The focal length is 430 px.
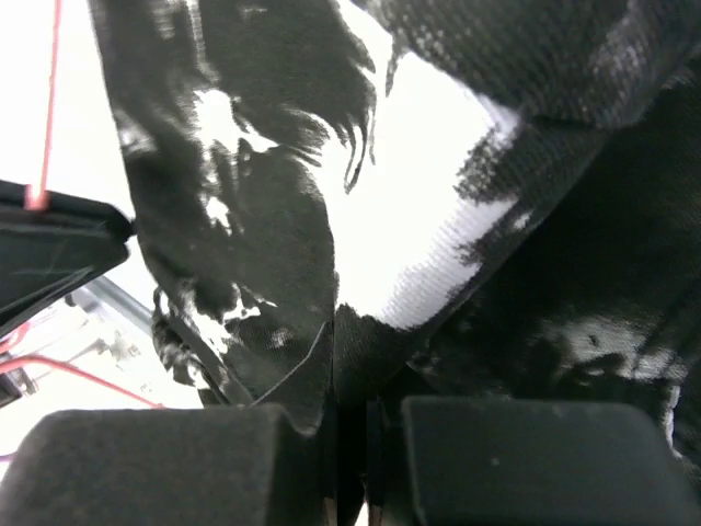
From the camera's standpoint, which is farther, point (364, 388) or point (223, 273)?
point (223, 273)

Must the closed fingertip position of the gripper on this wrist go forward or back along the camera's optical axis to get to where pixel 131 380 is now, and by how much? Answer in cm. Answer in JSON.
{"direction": "forward", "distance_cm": 30.8}

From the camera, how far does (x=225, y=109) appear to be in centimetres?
15.6

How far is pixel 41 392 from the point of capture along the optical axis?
1.325ft

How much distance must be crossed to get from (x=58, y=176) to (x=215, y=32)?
0.29 meters

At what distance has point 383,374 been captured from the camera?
0.302ft

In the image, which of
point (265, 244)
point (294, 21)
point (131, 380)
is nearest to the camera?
point (294, 21)

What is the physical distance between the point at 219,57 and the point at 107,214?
0.06 meters

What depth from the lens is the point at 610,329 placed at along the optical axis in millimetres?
114

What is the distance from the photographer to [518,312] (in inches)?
4.80

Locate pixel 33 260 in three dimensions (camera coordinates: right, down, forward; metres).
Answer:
(-0.096, -0.002, 0.127)

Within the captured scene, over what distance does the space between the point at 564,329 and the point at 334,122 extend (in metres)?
0.09

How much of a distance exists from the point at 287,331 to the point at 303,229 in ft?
0.16

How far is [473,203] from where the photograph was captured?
0.07m

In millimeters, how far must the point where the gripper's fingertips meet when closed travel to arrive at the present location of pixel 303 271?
36

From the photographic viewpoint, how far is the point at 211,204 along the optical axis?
183 millimetres

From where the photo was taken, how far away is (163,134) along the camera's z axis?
0.18m

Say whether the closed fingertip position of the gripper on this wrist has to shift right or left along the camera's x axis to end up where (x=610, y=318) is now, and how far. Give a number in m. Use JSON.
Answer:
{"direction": "right", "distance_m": 0.069}

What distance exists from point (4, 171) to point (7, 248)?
0.37 metres

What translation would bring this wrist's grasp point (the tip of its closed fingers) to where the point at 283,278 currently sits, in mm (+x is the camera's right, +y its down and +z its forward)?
(-28, -18, 30)

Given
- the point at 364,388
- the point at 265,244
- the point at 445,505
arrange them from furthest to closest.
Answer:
1. the point at 265,244
2. the point at 364,388
3. the point at 445,505

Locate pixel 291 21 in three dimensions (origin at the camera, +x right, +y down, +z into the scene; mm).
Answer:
(-19, -72, 125)

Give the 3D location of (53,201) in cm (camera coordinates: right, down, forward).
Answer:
(-9.0, -1.9, 12.7)

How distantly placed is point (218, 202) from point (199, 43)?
0.198 feet

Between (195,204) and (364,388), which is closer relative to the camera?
(364,388)

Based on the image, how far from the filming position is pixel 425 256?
7.4cm
